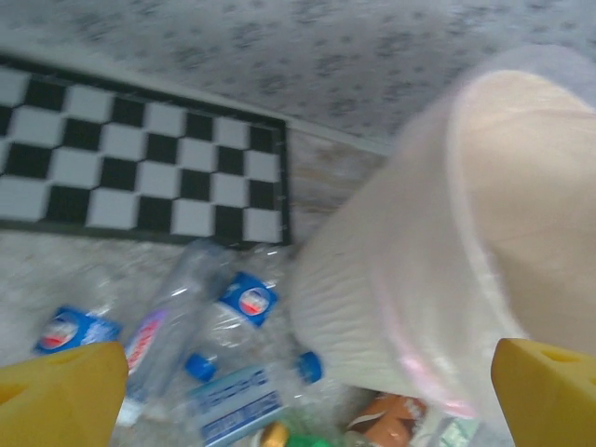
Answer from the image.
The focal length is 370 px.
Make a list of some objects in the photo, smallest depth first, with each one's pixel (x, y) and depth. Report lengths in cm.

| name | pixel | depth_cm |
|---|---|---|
| clear plastic bottle | [93, 309] | 31.9 |
| clear plastic bottle | [221, 412] | 33.1 |
| clear plastic bottle | [159, 345] | 33.4 |
| clear plastic bottle | [230, 338] | 37.3 |
| black and white checkerboard | [80, 154] | 37.4 |
| brown plastic packet | [389, 420] | 39.7 |
| white bin | [479, 230] | 44.9 |

